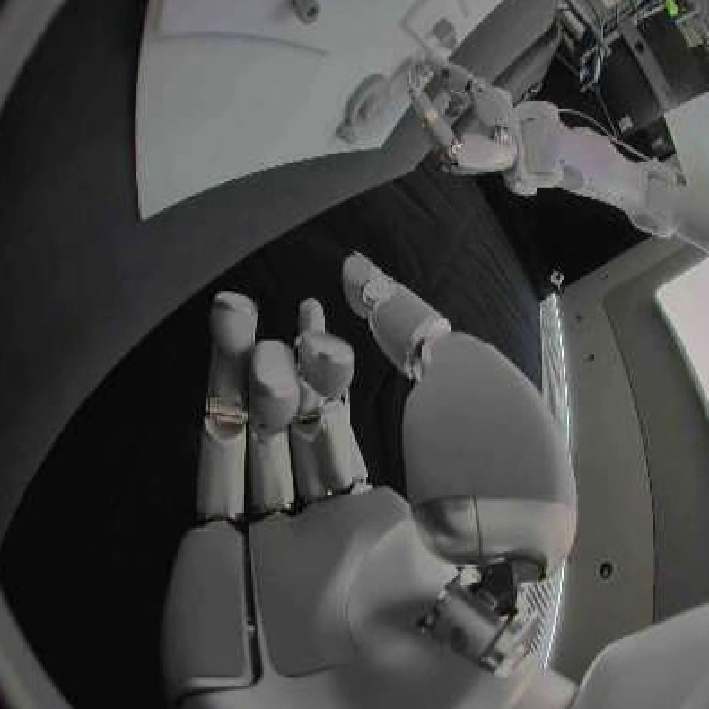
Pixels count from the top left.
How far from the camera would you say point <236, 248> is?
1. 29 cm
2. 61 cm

1.

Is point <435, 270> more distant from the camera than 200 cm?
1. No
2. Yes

1.

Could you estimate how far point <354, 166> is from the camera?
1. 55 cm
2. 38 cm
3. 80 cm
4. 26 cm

2.

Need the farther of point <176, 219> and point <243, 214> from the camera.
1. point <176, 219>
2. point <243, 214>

2.

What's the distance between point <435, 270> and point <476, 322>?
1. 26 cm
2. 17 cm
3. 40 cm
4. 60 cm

3.

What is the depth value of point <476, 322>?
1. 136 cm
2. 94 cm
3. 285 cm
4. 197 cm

1.

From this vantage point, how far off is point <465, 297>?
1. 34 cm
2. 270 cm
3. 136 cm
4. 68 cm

3.

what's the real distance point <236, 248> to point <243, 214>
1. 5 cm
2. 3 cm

1.

